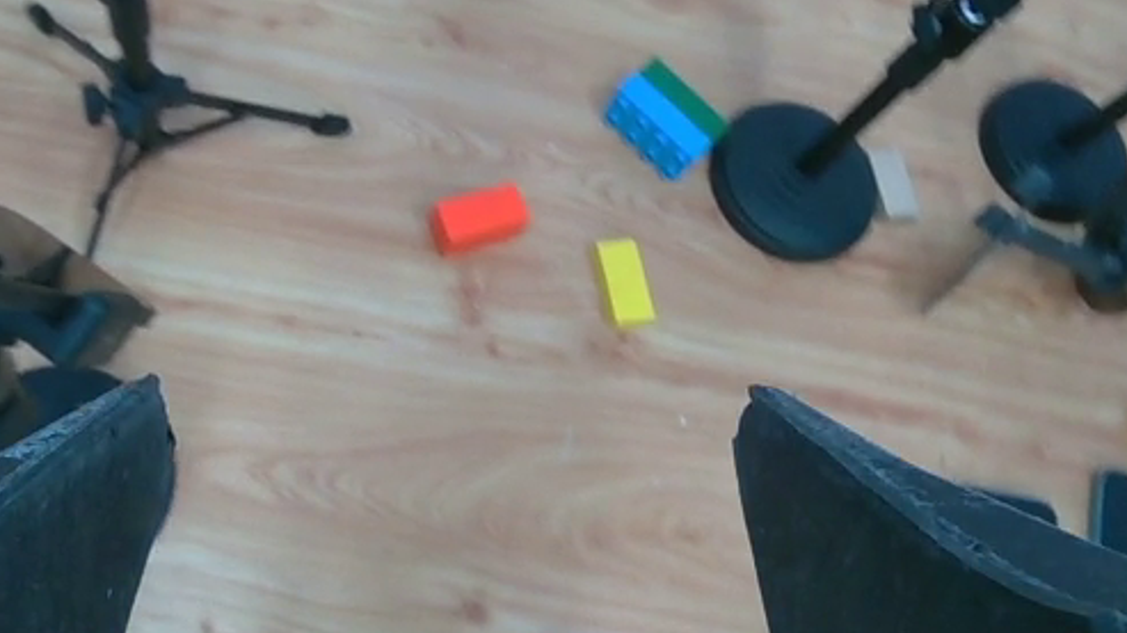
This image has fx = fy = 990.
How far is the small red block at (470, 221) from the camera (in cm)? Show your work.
True size ≈ 5.5 cm
Edge pixels: (434, 231), (526, 206)
Apparent size = sqrt((526 - 434)^2 + (231 - 206)^2) = 95 px
Depth = focal length * true size / apparent size = 990 * 5.5 / 95 = 57.3 cm
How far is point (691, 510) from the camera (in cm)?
54.6
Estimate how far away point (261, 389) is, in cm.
52.1
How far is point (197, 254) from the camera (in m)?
0.54
